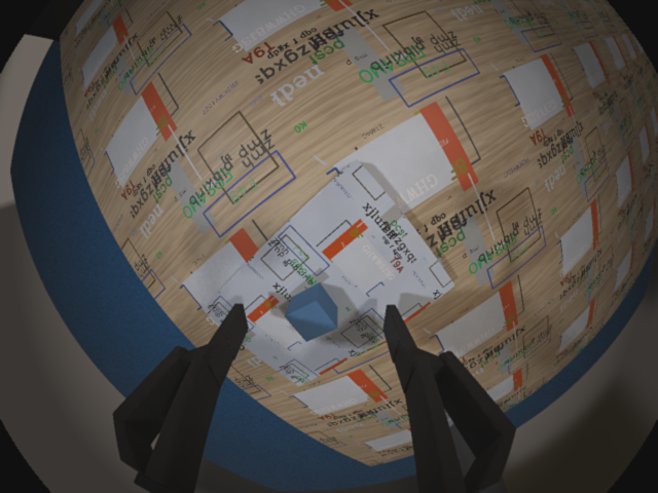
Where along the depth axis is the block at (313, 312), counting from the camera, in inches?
5.6
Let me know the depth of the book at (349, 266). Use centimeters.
15.9
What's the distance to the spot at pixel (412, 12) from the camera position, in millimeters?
111
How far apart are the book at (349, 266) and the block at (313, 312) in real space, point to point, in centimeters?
4.1
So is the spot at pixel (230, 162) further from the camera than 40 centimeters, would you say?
no
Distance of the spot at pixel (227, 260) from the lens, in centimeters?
18.5
